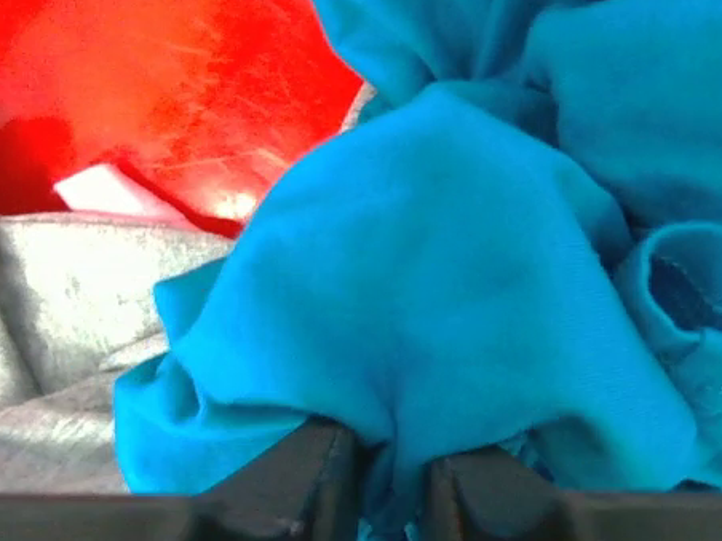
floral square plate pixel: Not found.
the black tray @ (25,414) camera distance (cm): Can't see any black tray.
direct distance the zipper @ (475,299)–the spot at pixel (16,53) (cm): Not found.
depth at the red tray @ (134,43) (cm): 18
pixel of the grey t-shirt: (55,299)
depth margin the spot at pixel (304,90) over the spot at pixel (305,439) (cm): 8
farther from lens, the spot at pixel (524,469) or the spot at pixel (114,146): spot at pixel (114,146)
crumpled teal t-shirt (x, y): (470,251)
